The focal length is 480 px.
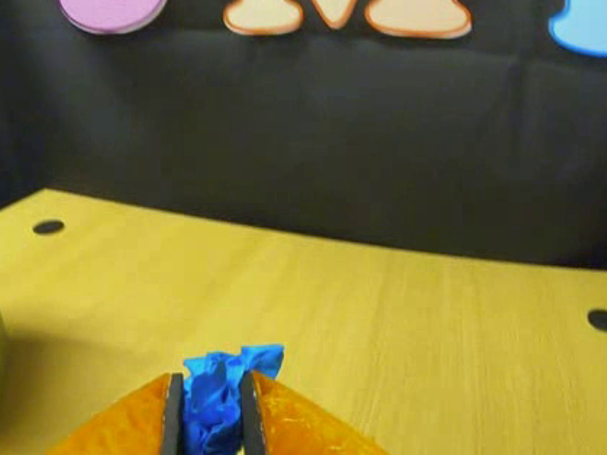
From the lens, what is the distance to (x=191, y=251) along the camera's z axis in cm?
61.1

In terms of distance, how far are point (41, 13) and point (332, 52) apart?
0.529 meters

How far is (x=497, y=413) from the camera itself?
364 millimetres

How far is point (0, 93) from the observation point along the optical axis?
2.522 ft

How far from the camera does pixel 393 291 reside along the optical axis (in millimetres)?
549

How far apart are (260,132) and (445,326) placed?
0.397 metres

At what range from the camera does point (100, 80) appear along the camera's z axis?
0.704m

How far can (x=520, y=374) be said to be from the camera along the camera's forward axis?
0.413 meters

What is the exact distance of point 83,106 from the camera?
0.733m

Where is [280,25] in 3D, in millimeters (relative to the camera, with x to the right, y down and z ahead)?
(-20, -314, 606)

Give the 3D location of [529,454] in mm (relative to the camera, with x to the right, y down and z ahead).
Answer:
(197, 205, 317)

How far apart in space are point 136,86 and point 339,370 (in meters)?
0.570

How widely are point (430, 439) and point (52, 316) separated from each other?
0.392 m

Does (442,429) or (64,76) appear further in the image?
(64,76)

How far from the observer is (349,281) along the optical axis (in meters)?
0.564

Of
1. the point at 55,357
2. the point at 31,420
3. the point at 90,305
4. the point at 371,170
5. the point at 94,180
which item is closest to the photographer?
the point at 31,420

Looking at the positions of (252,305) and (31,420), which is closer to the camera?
(31,420)

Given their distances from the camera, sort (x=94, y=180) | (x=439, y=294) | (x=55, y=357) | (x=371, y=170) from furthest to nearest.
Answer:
(x=94, y=180), (x=371, y=170), (x=439, y=294), (x=55, y=357)

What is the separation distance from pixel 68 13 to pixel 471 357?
32.25 inches

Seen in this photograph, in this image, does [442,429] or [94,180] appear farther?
[94,180]

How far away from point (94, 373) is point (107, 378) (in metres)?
0.016

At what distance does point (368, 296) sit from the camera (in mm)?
537

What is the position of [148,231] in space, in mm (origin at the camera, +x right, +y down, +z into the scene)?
(-220, 5, 658)
